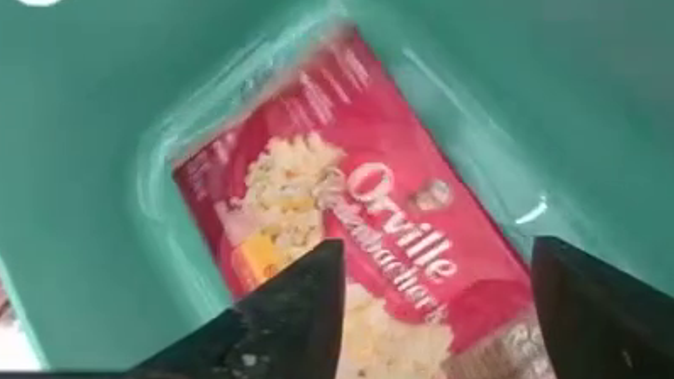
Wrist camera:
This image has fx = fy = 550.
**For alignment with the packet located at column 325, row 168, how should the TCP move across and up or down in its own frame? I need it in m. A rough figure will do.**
left by 0.03, down by 0.02

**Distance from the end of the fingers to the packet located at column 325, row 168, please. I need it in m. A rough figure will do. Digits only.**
0.11

